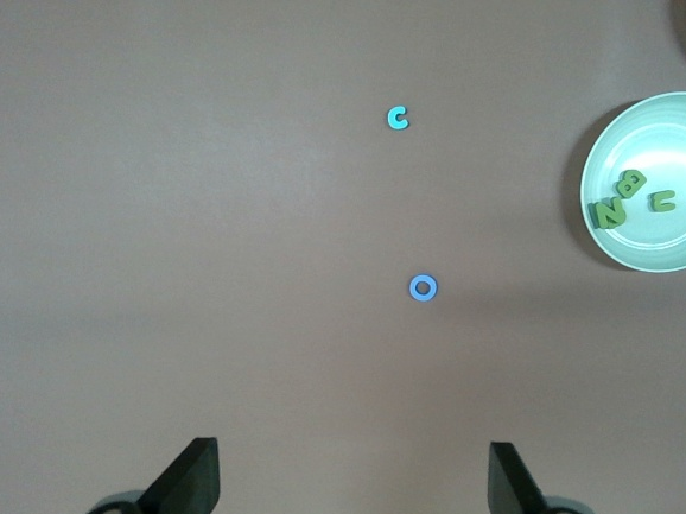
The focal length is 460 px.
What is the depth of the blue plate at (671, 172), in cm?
50.9
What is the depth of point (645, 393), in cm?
59.6
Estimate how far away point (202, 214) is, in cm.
56.1
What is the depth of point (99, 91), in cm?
53.3
